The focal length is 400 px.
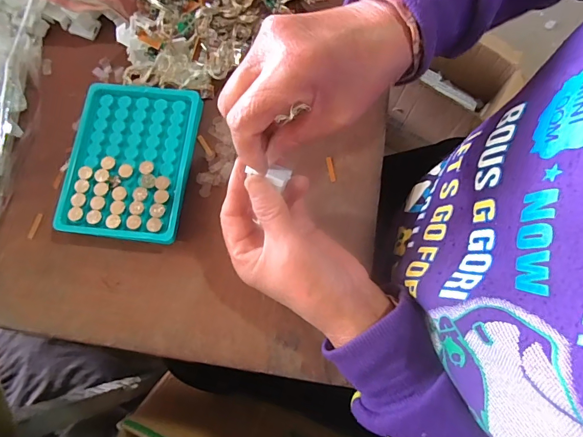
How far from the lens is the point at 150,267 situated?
0.317 meters

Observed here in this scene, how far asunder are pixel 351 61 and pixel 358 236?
147 millimetres

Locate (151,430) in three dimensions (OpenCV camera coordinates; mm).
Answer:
(-178, 269, 496)

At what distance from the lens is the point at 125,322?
1.006 feet

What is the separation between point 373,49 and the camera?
0.217m

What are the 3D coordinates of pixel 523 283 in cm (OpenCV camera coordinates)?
(11.8, 3.3, 20.5)

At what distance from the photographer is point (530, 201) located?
0.691 feet

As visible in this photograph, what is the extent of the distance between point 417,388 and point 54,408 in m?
0.470

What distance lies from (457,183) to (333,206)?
0.310ft

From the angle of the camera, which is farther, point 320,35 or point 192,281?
point 192,281

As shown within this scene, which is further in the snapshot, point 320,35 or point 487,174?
point 487,174

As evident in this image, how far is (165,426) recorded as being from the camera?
0.506 m

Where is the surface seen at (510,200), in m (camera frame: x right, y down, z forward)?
(0.122, -0.010, 0.225)

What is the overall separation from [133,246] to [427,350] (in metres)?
0.234

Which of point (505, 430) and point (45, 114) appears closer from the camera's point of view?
point (505, 430)

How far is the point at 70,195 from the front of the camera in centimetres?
31.4

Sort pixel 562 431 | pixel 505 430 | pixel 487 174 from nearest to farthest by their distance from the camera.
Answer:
pixel 562 431
pixel 505 430
pixel 487 174

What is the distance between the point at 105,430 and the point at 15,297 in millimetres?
509

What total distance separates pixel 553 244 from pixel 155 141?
11.23 inches

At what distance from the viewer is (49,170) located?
1.120 feet

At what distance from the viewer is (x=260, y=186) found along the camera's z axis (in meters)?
0.252

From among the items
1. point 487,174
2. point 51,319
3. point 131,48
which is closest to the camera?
point 487,174

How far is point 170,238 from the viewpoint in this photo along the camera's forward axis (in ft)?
1.010
